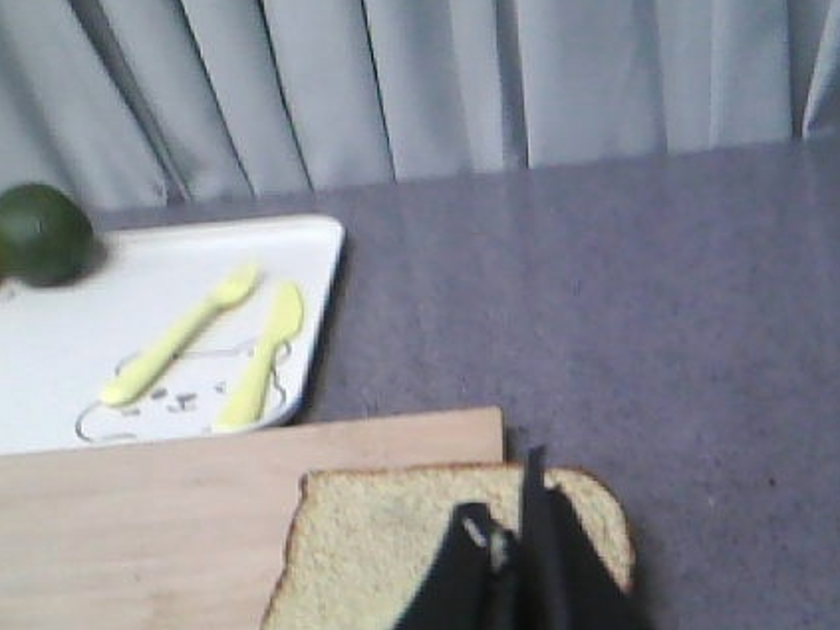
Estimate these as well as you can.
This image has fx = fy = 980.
Operator: Should the TCP slide left or right to align with the bread slice near x=368, y=527?
Robot: left
Operator: How distant is the wooden cutting board near x=62, y=627 from the gripper fingertips?
Robot: approximately 35.3cm
Operator: What forward distance along the gripper's pointing direction separates the fingertips from the bread slice near x=368, y=527?
Robot: approximately 25.3cm
